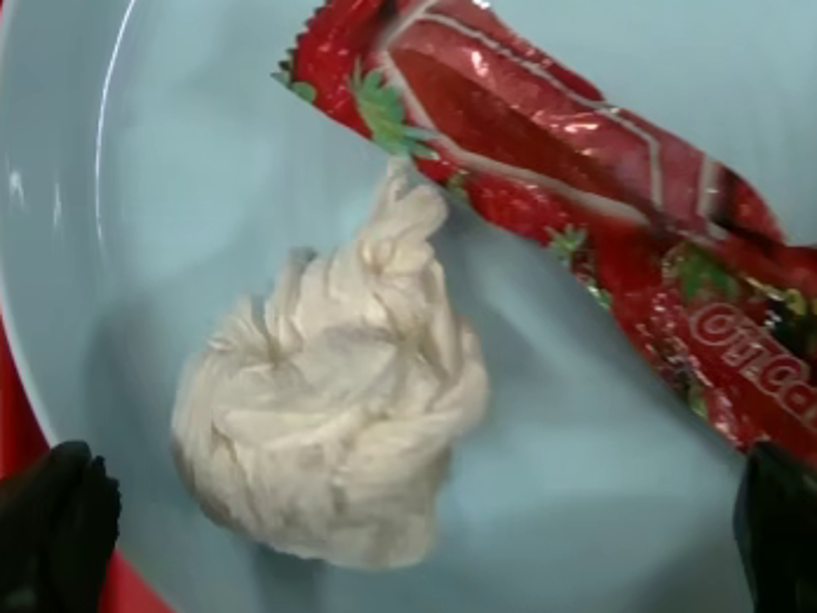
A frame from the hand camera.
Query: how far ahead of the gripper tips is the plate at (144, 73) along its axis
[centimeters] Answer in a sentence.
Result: The forward offset of the plate at (144, 73) from the gripper's fingertips along the tool axis is 4.6 centimeters.
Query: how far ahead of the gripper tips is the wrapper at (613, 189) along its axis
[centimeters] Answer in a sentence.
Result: The forward offset of the wrapper at (613, 189) from the gripper's fingertips along the tool axis is 3.4 centimeters.
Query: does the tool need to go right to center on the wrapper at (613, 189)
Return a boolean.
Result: True
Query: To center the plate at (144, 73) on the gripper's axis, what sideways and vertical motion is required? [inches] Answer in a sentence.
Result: To line the gripper up with the plate at (144, 73) in its own frame, it should move 1.7 inches left and 1.5 inches up.
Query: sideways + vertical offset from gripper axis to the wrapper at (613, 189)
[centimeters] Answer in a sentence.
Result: Aligning the claw with the wrapper at (613, 189) in the end effector's frame takes 2.9 centimeters right and 2.5 centimeters up.
